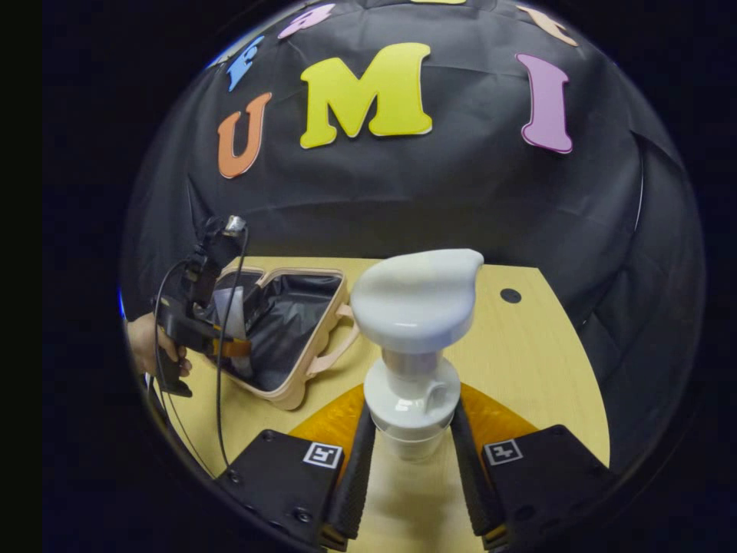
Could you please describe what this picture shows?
A gripper holds a white pump bottle above a pale wooden table, with an open case and a second hand-held device to the left and colourful letters on a black cloth backdrop.
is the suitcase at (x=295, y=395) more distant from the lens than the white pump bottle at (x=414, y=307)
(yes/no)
Yes
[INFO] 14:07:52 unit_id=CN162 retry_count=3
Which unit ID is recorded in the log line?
The unit ID is CN162.
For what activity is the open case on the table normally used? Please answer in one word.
Travel
